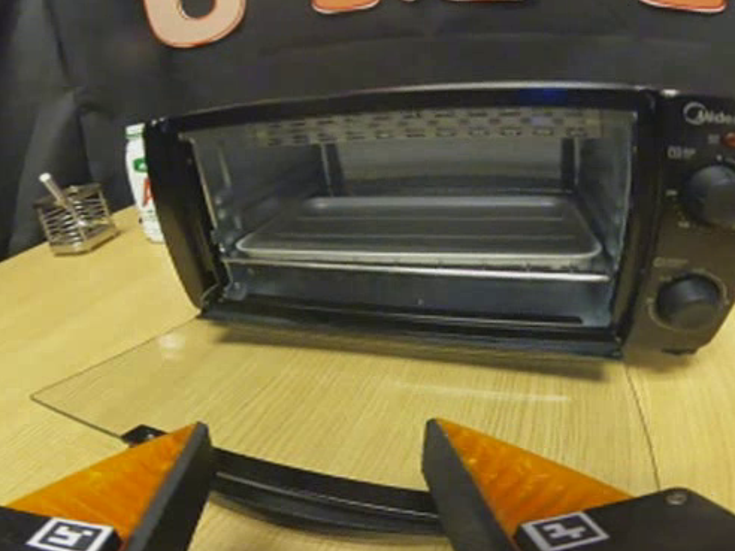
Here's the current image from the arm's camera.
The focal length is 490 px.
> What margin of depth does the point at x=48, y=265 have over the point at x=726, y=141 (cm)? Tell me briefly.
About 35.8 cm further away.
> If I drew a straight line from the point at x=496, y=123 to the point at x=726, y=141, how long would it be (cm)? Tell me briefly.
Roughly 9.6 cm.
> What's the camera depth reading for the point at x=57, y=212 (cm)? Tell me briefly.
About 49.4 cm from the camera.
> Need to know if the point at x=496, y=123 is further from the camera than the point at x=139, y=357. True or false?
false
